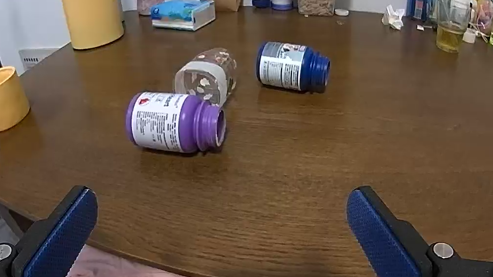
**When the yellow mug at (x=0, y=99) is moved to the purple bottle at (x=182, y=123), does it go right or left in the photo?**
Right.

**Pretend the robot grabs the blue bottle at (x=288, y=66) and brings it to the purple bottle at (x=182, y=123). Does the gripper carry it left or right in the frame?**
Left.

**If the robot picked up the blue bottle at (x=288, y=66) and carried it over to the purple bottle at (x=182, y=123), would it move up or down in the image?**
Down.

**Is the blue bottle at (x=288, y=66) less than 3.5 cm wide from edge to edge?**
No.

